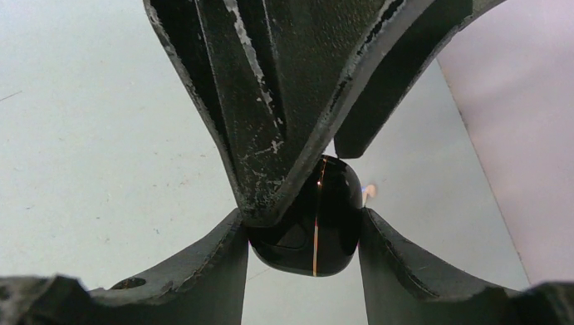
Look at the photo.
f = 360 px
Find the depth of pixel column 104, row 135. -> 37.9 centimeters
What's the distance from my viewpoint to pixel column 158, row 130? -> 40.3 centimeters
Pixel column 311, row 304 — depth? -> 42.5 centimeters
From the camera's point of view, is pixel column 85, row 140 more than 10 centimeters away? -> yes
